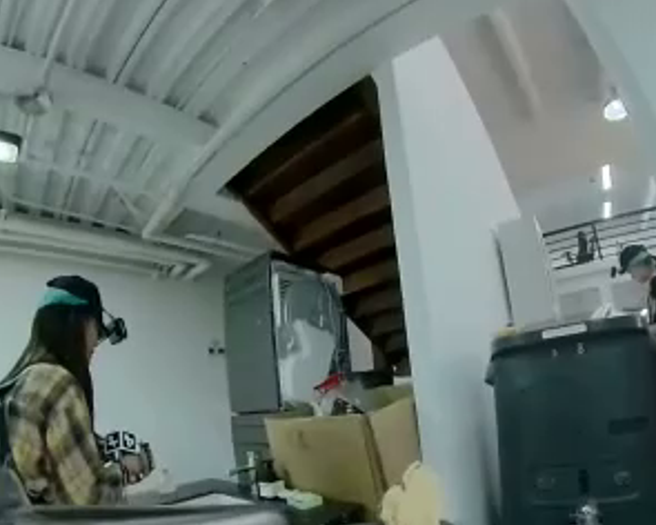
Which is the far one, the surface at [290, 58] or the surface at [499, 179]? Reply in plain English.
My answer is the surface at [499, 179].
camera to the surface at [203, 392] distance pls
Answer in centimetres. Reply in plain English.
It's about 316 cm away.
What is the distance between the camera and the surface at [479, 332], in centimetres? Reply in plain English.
Around 138 cm.
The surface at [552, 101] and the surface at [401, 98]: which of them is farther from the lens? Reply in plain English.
The surface at [552, 101] is farther.
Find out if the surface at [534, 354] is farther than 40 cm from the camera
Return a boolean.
True
